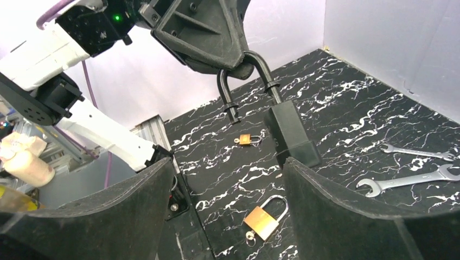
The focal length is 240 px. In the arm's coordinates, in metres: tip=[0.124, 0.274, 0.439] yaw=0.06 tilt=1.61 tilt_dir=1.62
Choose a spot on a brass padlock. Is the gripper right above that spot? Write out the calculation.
Brass padlock: at (259, 220)
Where the gripper would land: below the picture
Offset right in the picture ≈ -0.013 m
Offset up in the picture ≈ 0.123 m
Picture right, in the arm's axes = (cos(yaw), sin(yaw)) = (cos(0.06), sin(0.06)) = (0.998, 0.060)
Picture up, in the arm's axes = (-sin(yaw), cos(yaw)) = (-0.060, 0.998)
Move = offset right * picture right + offset up * picture up = -0.013 * (0.998, 0.060) + 0.123 * (-0.060, 0.998) = (-0.020, 0.122) m
Goal = tip + move = (0.124, 0.274) + (-0.020, 0.122) = (0.104, 0.396) m
Distance to move = sqrt((-0.020)^2 + 0.122^2) = 0.124 m
Lined up (within 0.02 m)? 0.124 >= 0.02, so no
